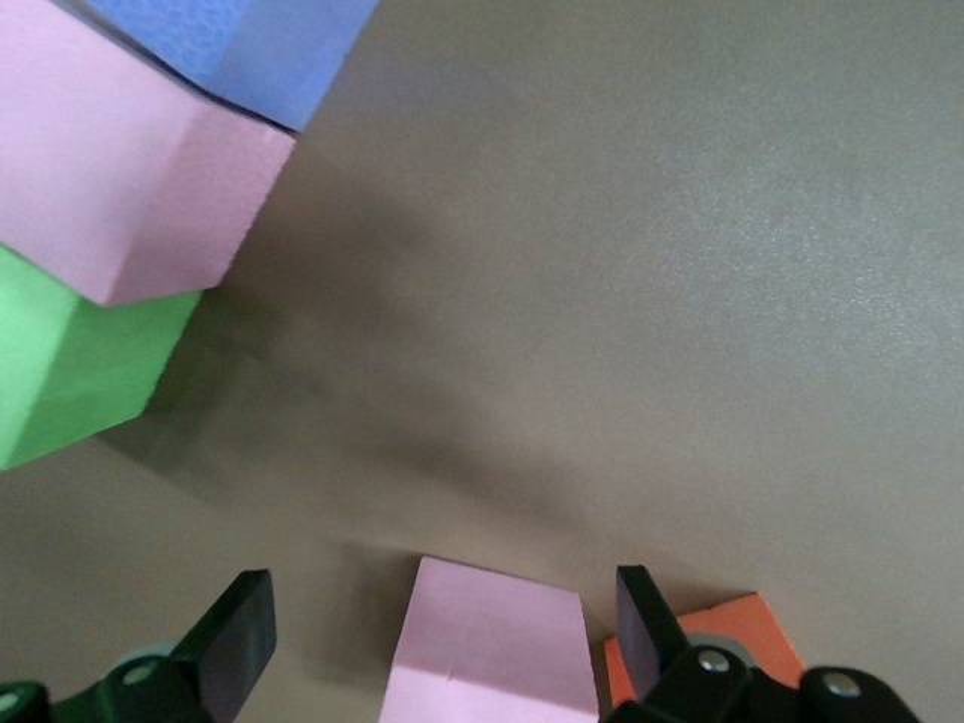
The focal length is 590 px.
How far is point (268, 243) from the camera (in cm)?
20.1
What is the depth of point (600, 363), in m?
0.205
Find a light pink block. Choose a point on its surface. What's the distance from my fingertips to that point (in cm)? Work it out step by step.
Where the fingertips would meet: at (447, 576), depth ≈ 16.4 cm
Light pink block: at (488, 640), depth ≈ 18.6 cm
Forward = object depth - fingertip depth = 18.6 - 16.4 = 2.2 cm
Right of the fingertips ≈ 1.2 cm
Down from the fingertips ≈ 2.9 cm
Straight-line distance = √(forward² + right² + down²) = √(2.2² + 1.2² + 2.9²) = 3.8 cm
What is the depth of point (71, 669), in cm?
25.2
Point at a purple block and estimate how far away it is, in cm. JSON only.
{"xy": [143, 158], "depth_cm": 13.5}
